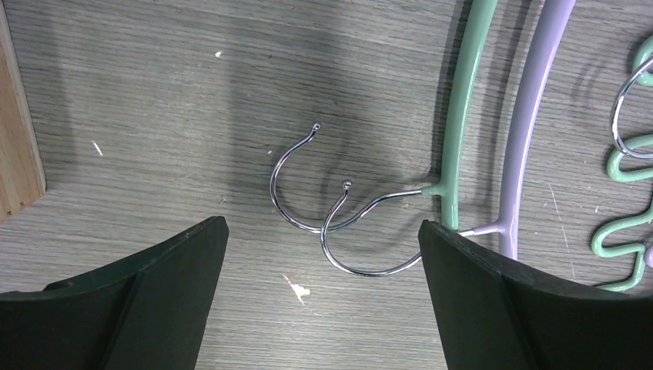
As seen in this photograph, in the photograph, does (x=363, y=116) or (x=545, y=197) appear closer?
(x=363, y=116)

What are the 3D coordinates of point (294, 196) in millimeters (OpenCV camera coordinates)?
(-15, 5, 162)

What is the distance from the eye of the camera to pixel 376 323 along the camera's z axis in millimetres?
201

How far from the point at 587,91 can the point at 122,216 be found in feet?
0.739

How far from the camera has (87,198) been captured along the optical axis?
0.156 m

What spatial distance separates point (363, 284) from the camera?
0.617ft

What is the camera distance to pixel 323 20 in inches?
5.12

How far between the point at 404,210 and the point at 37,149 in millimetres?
170

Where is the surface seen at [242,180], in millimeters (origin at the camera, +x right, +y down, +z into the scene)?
(-40, -3, 157)

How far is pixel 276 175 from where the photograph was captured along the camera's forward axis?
157 mm

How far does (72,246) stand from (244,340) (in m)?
0.106

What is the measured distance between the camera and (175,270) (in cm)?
10.2

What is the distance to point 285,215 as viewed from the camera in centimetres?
16.2

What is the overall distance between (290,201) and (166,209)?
0.060 meters

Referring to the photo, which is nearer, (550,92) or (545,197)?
(550,92)

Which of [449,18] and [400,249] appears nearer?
[449,18]

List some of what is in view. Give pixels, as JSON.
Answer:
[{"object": "green hanger", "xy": [462, 100]}, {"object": "lilac hanger", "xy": [531, 116]}]

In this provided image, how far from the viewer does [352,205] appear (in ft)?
0.545
